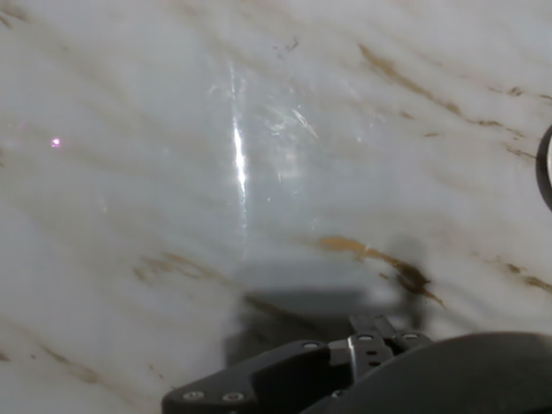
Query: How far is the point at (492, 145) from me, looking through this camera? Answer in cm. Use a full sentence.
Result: The point at (492, 145) has a depth from the camera of 41.7 centimeters.
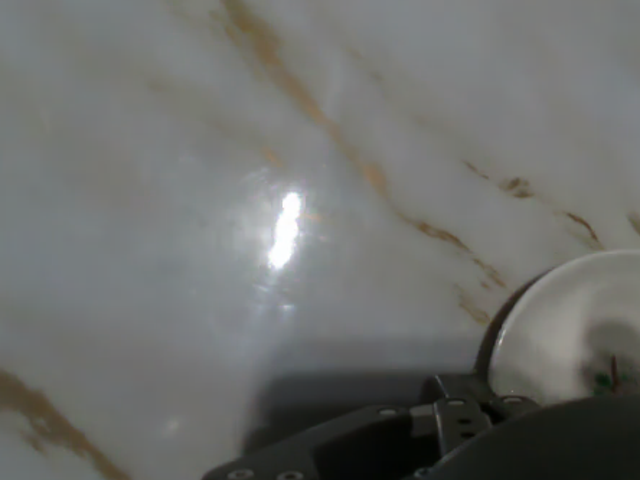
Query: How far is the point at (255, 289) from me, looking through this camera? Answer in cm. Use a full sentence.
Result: The point at (255, 289) has a depth from the camera of 22.5 centimeters.
